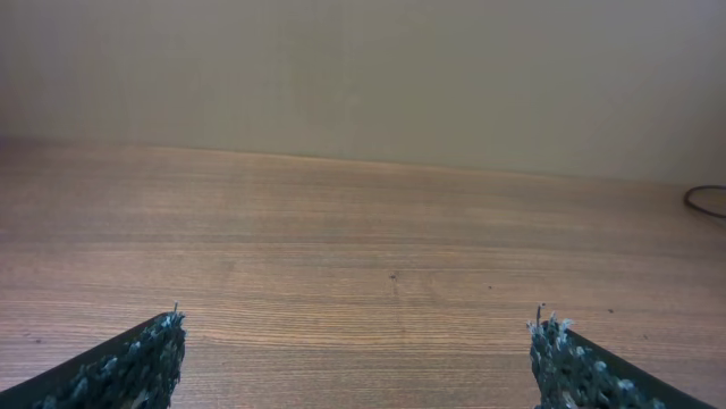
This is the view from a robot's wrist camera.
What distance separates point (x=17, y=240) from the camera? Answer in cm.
The depth is 36.7 cm.
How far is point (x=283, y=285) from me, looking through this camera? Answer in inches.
13.9 in or so.
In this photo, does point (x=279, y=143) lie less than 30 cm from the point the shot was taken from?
no
